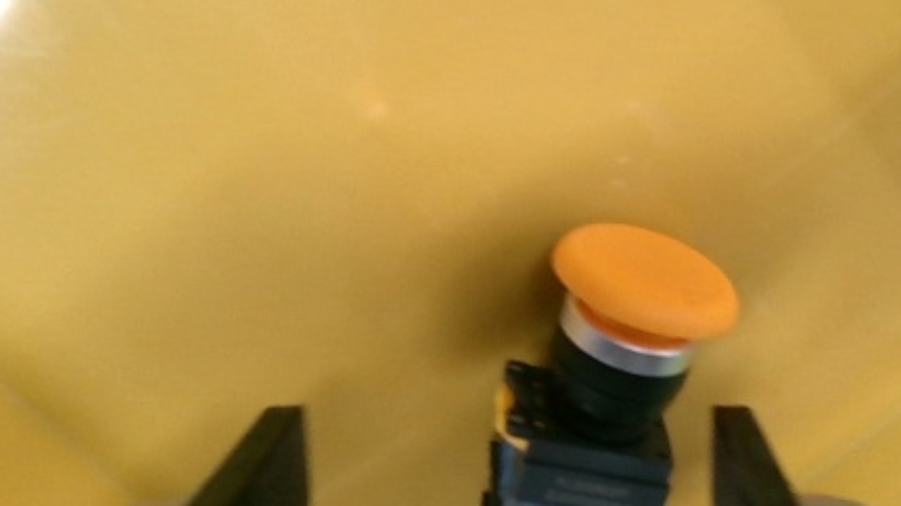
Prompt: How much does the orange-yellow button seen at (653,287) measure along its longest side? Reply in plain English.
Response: Around 3.8 centimetres long.

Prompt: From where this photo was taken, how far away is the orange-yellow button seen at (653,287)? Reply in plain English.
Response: It's roughly 15.7 centimetres from the lens.

